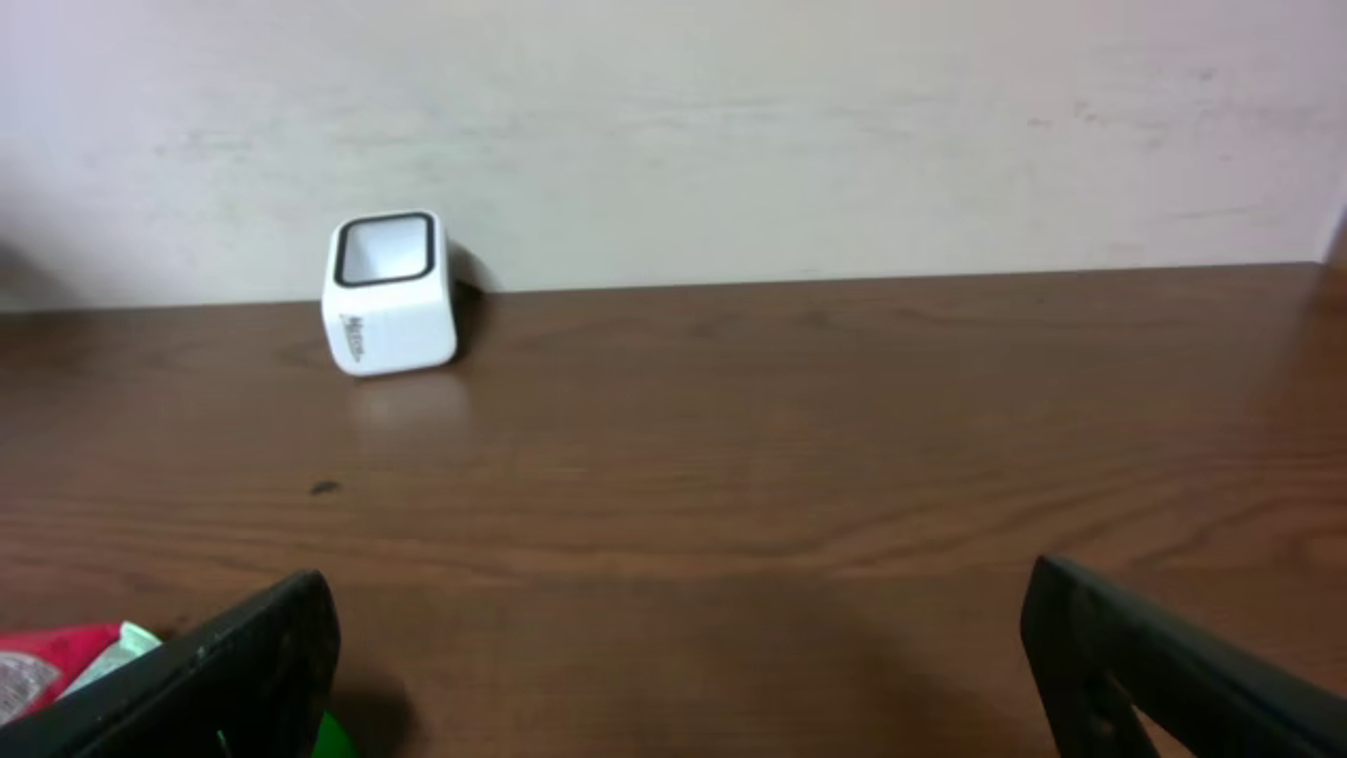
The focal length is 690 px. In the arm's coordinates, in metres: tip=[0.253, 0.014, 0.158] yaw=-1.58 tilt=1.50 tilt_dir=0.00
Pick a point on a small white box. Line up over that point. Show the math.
Small white box: at (386, 291)
Where the gripper would land: below the image
Error right in the image ≈ -0.202 m
Error up in the image ≈ 0.370 m
Image right, in the arm's axes = (cos(yaw), sin(yaw)) = (cos(-1.58), sin(-1.58)) = (-0.009, -1.000)
Image up, in the arm's axes = (-sin(yaw), cos(yaw)) = (1.000, -0.009)
Move = error right · image right + error up · image up = -0.202 · (-0.009, -1.000) + 0.370 · (1.000, -0.009) = (0.372, 0.199) m
Target = tip + move = (0.253, 0.014) + (0.372, 0.199) = (0.625, 0.213) m
Distance to move = √(0.372² + 0.199²) = 0.422 m
Lined up to begin with (within 0.02 m)? 0.422 ≥ 0.02, so no
